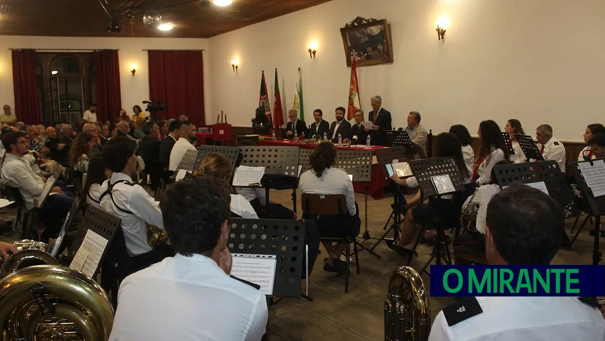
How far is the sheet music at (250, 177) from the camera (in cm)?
387.7
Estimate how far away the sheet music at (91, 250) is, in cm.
222.5
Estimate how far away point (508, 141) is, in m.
5.418
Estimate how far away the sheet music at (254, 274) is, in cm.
210.0
